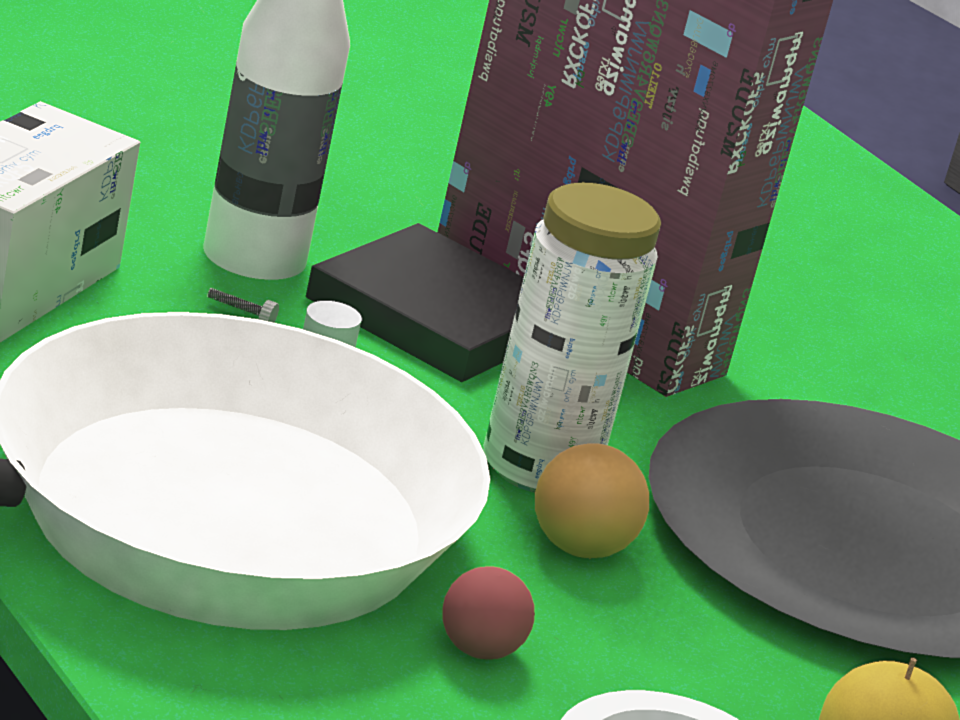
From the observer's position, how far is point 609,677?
4.321ft

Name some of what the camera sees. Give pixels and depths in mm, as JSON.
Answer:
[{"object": "pan", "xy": [235, 467], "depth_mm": 1404}, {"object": "box", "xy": [426, 298], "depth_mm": 1569}]

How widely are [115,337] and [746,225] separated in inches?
14.06

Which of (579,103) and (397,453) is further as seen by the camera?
(579,103)

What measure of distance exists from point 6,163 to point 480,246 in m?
0.301

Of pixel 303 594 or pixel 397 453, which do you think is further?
pixel 397 453

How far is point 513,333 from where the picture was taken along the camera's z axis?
1429 mm

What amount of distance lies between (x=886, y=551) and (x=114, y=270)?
0.451 meters

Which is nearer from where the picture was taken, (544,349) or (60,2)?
(544,349)

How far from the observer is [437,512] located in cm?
138.2

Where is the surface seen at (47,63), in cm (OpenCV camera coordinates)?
(-27.5, -18.8, 179.5)

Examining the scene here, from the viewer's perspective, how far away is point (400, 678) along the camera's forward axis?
1281 mm

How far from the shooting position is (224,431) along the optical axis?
56.40 inches

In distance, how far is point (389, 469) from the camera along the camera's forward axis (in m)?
1.426

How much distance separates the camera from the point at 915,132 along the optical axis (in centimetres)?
411.6

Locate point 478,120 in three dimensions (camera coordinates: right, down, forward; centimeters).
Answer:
(-0.1, -13.8, 162.3)

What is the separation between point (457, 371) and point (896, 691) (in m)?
0.374

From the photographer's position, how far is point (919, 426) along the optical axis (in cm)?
157.0
